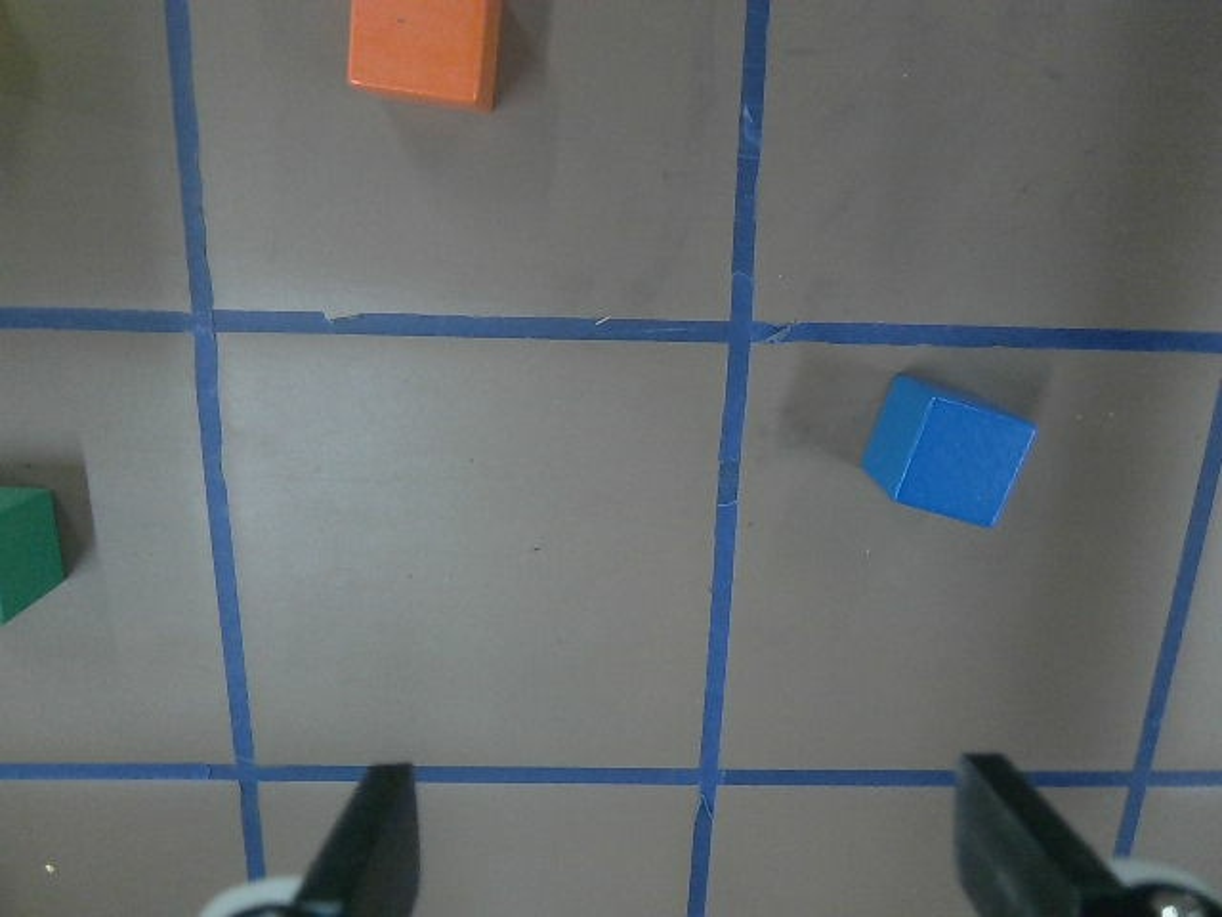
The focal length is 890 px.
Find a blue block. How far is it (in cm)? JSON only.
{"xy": [944, 453], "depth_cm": 37.5}
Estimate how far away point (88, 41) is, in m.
0.371
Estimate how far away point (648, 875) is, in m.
0.494
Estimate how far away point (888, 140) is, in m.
0.389
